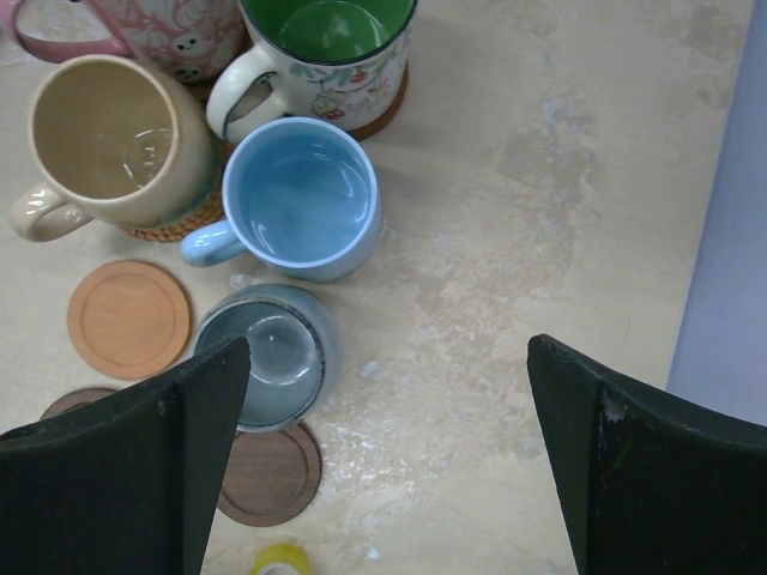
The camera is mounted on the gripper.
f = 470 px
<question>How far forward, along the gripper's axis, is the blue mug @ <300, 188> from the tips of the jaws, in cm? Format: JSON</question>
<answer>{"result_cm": 20.5}</answer>
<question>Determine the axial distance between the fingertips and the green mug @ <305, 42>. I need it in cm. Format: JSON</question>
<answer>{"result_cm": 28.2}</answer>
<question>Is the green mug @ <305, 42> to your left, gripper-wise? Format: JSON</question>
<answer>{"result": true}</answer>
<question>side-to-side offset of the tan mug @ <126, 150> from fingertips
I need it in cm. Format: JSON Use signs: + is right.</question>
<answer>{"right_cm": -18.7}</answer>
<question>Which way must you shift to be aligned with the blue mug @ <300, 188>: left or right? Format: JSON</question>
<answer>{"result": "left"}</answer>
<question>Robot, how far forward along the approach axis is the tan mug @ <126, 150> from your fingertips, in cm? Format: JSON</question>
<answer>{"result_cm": 20.6}</answer>
